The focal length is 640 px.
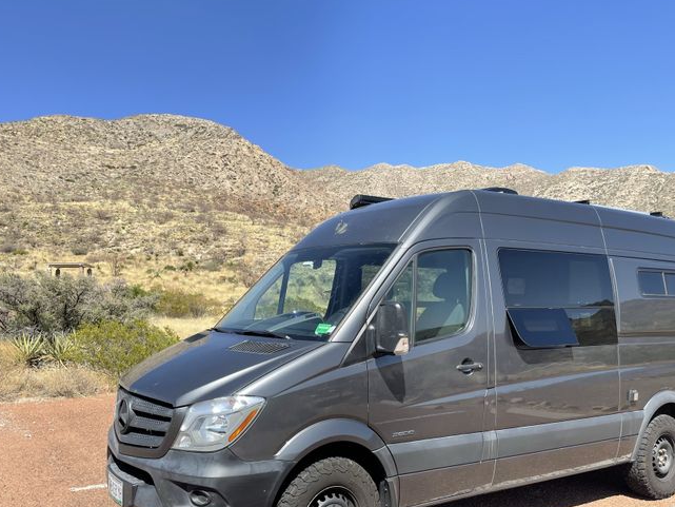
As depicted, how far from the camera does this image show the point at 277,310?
5.19 metres

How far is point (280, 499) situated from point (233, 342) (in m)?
1.21

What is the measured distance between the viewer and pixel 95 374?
1066 cm

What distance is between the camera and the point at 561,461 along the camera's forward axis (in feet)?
17.4

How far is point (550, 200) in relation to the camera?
230 inches

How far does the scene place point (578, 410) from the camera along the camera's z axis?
542 centimetres

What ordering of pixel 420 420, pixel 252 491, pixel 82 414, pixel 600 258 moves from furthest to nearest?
1. pixel 82 414
2. pixel 600 258
3. pixel 420 420
4. pixel 252 491

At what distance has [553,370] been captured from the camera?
207 inches

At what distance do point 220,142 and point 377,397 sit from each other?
7052cm

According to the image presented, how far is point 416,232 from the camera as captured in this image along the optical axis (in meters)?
4.82

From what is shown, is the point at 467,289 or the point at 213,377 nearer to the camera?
the point at 213,377

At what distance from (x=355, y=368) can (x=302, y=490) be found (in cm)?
84

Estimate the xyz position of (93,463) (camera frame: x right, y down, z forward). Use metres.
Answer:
(-2.58, 2.22, 6.63)

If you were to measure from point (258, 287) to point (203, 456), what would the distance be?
202cm

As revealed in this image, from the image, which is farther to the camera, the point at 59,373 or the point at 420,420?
the point at 59,373

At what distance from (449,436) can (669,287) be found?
3389 millimetres

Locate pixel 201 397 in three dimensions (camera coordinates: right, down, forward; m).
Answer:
(-0.84, 0.89, 3.91)

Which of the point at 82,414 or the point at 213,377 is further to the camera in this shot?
the point at 82,414

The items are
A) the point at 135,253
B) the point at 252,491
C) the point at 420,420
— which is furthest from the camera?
the point at 135,253

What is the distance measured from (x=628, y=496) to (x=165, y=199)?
52.9m

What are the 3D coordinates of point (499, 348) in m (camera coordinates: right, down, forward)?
(1.25, 0.73, 4.94)

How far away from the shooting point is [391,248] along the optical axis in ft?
15.7

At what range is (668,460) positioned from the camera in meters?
6.29
